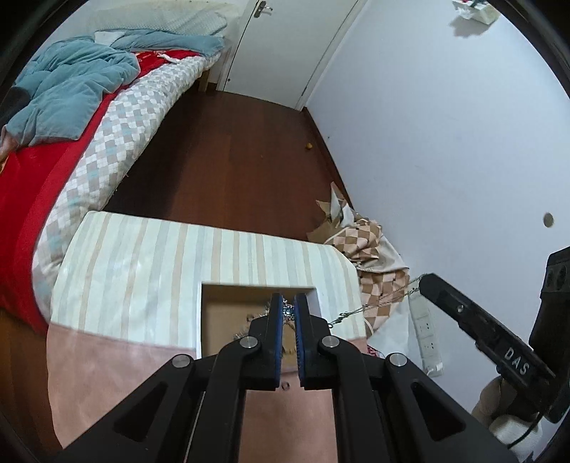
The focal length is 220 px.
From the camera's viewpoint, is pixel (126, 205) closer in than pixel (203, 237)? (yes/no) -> no
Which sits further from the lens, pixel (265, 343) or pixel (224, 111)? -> pixel (224, 111)
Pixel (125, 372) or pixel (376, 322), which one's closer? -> pixel (125, 372)
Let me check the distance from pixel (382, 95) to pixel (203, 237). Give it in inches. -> 51.3 inches
